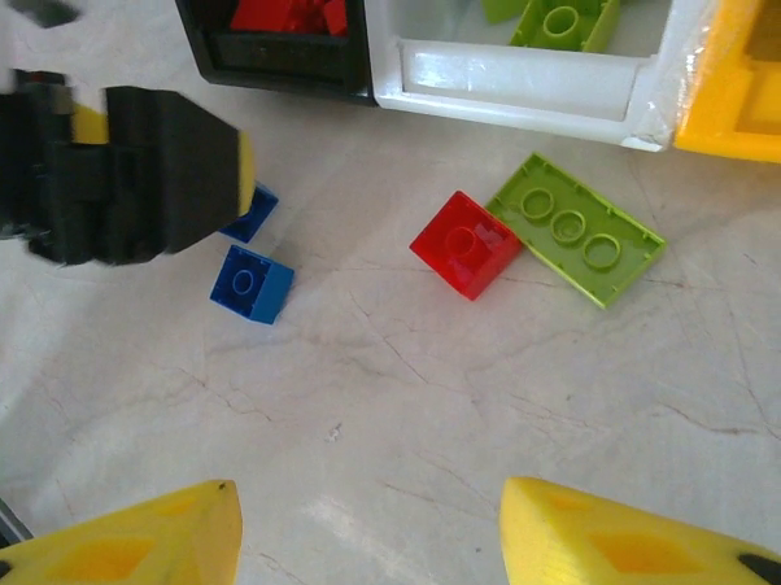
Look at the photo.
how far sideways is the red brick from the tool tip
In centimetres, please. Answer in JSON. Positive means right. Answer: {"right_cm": 4.1}
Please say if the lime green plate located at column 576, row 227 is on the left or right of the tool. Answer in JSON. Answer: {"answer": "right"}
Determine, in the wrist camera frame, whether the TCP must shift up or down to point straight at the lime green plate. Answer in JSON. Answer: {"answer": "up"}
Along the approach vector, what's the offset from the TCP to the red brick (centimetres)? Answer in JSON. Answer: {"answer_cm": 13.2}
